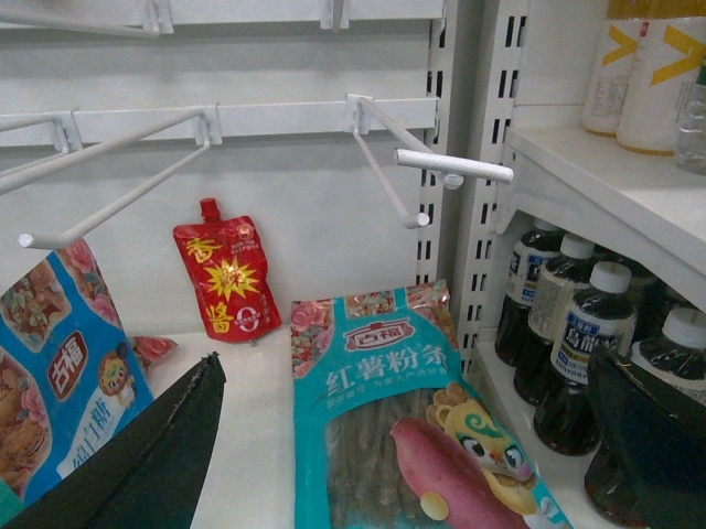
- What's the distance from the claw tips to the teal sweet-potato noodle packet seen at 409,429? In cm, please. Return JSON.
- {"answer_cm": 28.6}
